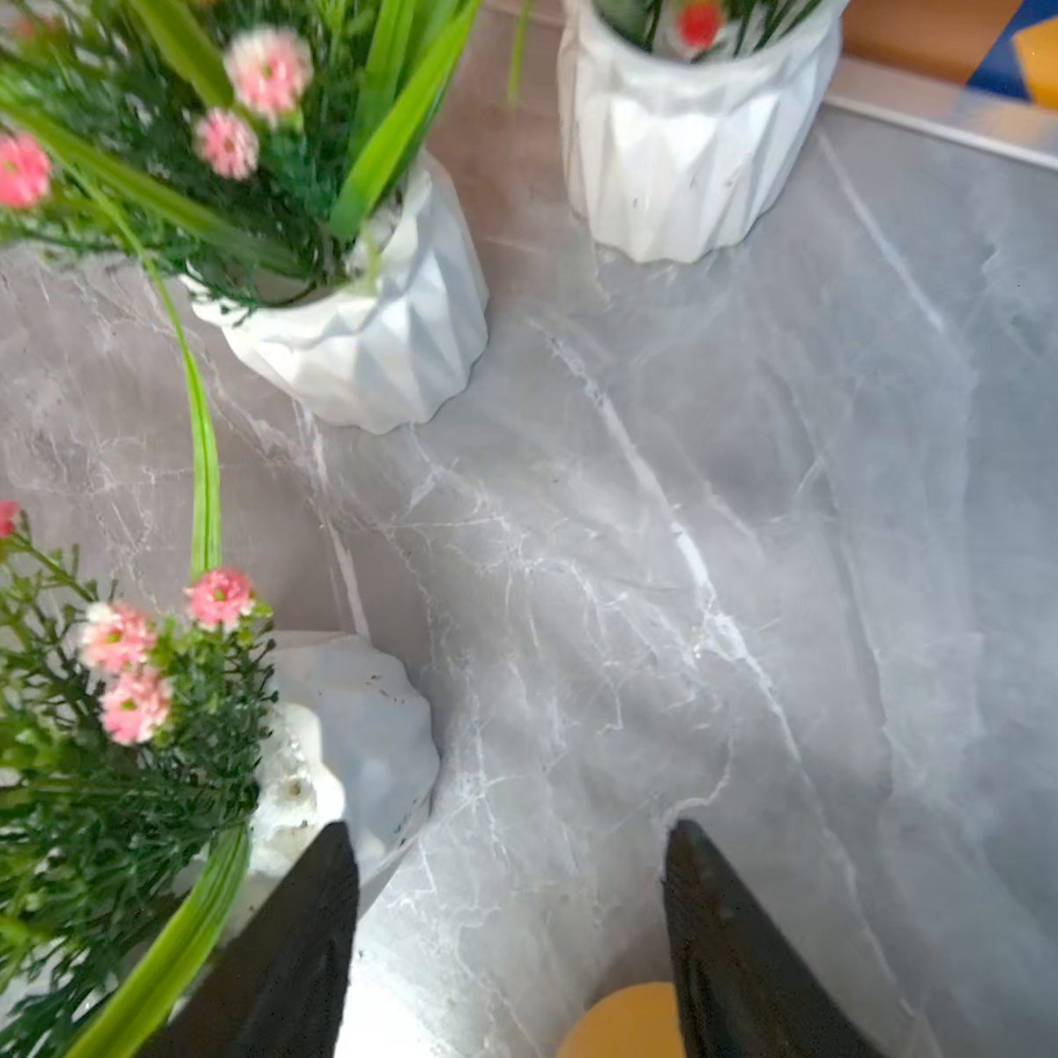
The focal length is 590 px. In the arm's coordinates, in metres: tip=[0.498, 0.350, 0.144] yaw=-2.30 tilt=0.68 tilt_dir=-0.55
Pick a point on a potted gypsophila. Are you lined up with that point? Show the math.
Potted gypsophila: at (196, 137)
Going straight down, the gripper lands at: (560, 740)
Offset right in the image ≈ -0.063 m
Offset up in the image ≈ 0.121 m
Image right, in the arm's axes = (cos(yaw), sin(yaw)) = (cos(-2.30), sin(-2.30)) = (-0.666, -0.746)
Image up, in the arm's axes = (-sin(yaw), cos(yaw)) = (0.746, -0.666)
Move = offset right × image right + offset up × image up = -0.063 × (-0.666, -0.746) + 0.121 × (0.746, -0.666) = (0.132, -0.034) m
New position = tip + move = (0.498, 0.350) + (0.132, -0.034) = (0.630, 0.316) m
Distance to move = √(0.132² + (-0.034)²) = 0.136 m
Lined up (within 0.02 m)? 0.136 ≥ 0.02, so no
